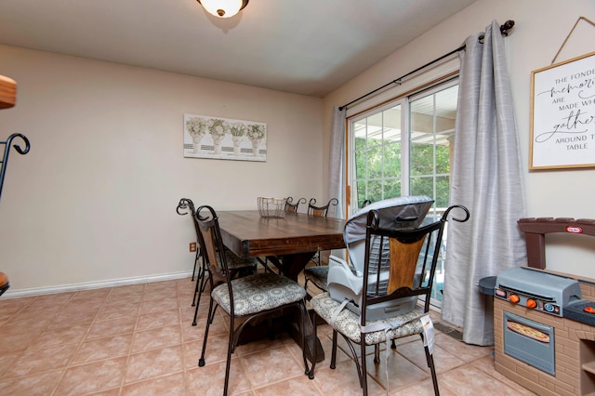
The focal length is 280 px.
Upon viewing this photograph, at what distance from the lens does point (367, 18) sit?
2.21m

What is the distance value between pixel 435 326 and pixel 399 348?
474mm

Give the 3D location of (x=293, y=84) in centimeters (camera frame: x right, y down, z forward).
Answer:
(-5, -148, 357)

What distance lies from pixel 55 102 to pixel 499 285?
4043 millimetres

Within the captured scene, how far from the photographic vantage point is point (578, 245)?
4.94 feet

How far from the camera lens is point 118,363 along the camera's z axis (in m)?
1.61

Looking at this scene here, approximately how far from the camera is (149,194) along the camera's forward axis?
314cm

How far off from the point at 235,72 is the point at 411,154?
219 cm

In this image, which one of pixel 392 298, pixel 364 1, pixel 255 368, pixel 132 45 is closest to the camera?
pixel 392 298

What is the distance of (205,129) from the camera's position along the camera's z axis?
3.37 metres

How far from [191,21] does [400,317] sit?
2617 mm

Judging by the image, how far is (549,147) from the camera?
1600 mm

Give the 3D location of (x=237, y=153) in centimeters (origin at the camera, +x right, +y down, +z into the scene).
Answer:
(-77, -57, 354)

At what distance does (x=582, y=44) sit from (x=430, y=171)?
1.17m

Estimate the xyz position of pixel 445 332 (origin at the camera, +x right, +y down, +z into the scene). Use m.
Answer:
(1.06, 0.96, 1.97)

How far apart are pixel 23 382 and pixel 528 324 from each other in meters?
2.62

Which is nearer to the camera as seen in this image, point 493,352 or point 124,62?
point 493,352

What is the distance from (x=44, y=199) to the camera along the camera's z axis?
2758 mm

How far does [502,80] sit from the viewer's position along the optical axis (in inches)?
67.5

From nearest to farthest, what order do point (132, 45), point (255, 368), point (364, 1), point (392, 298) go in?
1. point (392, 298)
2. point (255, 368)
3. point (364, 1)
4. point (132, 45)

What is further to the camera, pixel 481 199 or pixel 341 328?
pixel 481 199

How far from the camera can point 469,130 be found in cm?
188

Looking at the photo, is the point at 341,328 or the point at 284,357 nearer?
the point at 341,328
